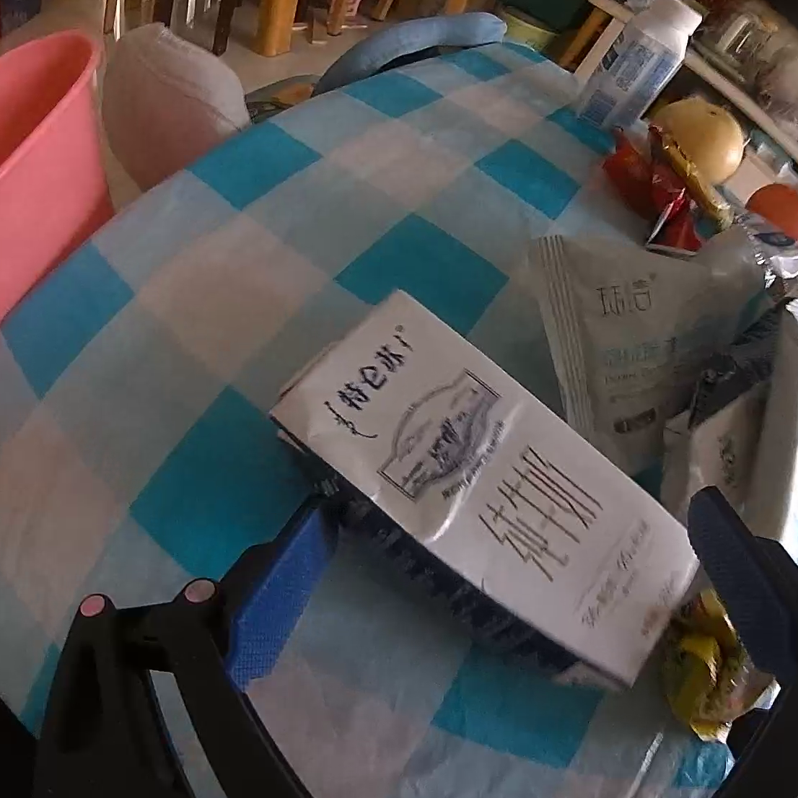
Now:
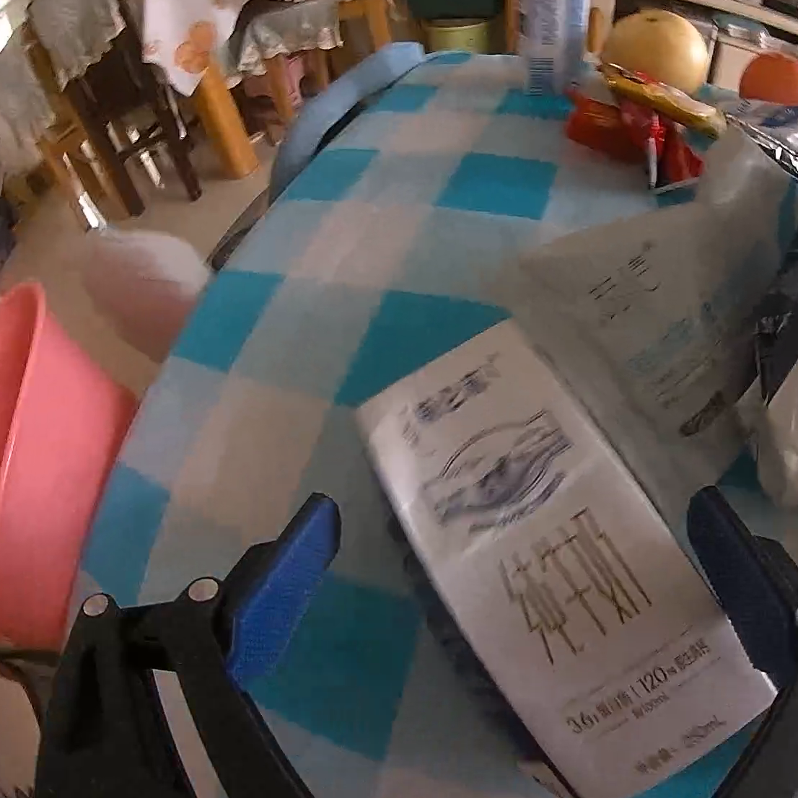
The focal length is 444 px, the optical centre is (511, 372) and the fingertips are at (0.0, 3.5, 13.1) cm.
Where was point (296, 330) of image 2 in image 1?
[317, 205]
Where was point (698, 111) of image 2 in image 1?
[716, 202]
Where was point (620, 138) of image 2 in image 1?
[643, 191]
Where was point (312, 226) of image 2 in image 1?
[361, 128]
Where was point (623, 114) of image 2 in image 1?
[653, 174]
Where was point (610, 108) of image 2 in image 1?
[645, 164]
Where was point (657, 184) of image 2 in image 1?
[653, 241]
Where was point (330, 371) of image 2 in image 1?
[337, 253]
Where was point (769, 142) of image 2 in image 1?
[757, 252]
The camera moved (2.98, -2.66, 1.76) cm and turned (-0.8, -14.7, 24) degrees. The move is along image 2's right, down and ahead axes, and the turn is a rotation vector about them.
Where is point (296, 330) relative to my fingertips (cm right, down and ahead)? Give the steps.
In image 1: (317, 205)
Lens distortion: too large to triangulate
Depth by eye: about 17.5 cm
Right of the camera: about -9.3 cm
Down from the camera: about -1.8 cm
From the fingertips = (right, down, depth) - fingertips = (-9.3, -1.8, 17.5) - (0.0, 3.5, 13.1) = (-9.3, -5.3, 4.4) cm
If I closed now, would that point be between the fingertips? no
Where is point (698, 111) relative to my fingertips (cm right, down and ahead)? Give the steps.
In image 1: (716, 202)
Lens distortion: too large to triangulate
Depth by eye: about 17.8 cm
Right of the camera: about 9.3 cm
Down from the camera: about -13.0 cm
From the fingertips = (right, down, depth) - fingertips = (9.3, -13.0, 17.8) - (0.0, 3.5, 13.1) = (9.3, -16.5, 4.7) cm
If I closed now, would that point be between the fingertips? no
